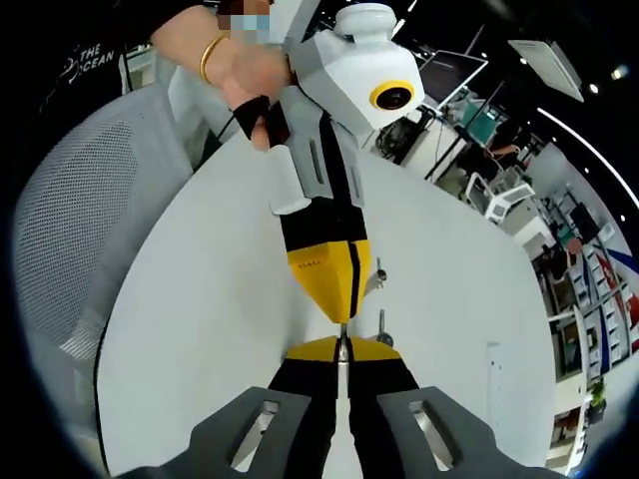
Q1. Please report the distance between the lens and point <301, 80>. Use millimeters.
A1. It's 84 mm away.

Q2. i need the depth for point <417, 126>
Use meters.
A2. Around 0.671 m.

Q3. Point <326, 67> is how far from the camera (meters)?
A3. 0.076 m.

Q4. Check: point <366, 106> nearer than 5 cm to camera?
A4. no

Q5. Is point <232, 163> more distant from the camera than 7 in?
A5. yes

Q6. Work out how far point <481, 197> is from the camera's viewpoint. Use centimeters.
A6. That's 168.0 cm.

